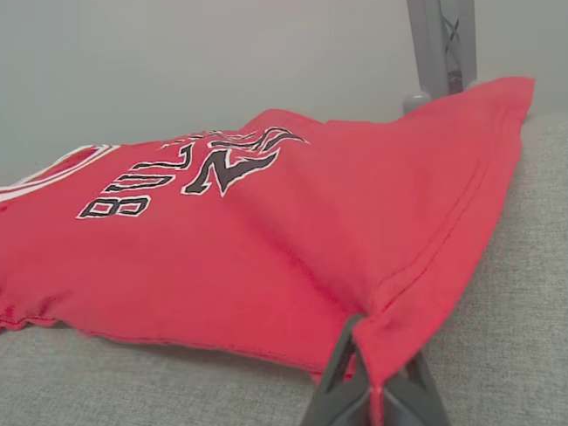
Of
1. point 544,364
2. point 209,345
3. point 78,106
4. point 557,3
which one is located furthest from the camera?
point 78,106

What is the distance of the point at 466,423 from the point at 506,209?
0.12m

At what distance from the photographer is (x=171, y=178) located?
29.7 cm

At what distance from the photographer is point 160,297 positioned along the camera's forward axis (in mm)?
212

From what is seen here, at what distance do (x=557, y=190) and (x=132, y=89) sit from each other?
0.63 meters

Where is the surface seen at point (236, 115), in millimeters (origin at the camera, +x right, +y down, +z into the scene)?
(-63, -134, 663)

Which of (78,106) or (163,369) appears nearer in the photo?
(163,369)

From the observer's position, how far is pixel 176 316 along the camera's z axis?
19.9 cm

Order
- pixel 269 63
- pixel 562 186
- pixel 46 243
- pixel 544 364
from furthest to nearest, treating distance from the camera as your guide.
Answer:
pixel 269 63, pixel 46 243, pixel 562 186, pixel 544 364

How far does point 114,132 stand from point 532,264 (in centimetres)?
72.2

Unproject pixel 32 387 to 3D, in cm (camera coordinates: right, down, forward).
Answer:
(-12.6, 8.8, 23.0)

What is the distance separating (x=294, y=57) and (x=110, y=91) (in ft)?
0.99

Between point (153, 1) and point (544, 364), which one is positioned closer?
point (544, 364)

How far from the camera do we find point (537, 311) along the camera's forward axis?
15.4 cm

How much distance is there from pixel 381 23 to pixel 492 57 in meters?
0.13

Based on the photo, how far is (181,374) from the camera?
19.8cm

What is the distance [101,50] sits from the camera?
0.68 meters

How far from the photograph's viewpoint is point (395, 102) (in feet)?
1.83

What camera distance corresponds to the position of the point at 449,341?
0.517 ft

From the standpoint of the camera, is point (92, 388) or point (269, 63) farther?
point (269, 63)

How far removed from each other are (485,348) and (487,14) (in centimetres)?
43.2

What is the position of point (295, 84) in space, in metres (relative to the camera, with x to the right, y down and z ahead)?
(0.017, -0.164, 0.598)

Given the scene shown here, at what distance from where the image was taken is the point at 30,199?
0.34 metres
